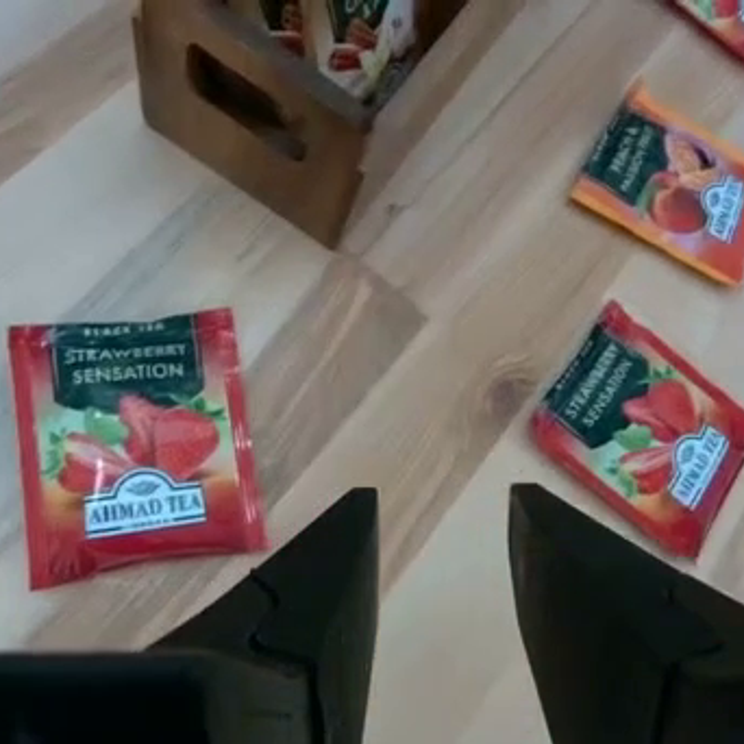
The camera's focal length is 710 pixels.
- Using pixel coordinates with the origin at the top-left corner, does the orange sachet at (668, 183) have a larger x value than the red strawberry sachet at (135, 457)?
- yes
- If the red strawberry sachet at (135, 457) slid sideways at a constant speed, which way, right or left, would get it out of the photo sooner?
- left
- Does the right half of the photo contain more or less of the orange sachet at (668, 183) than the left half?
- more
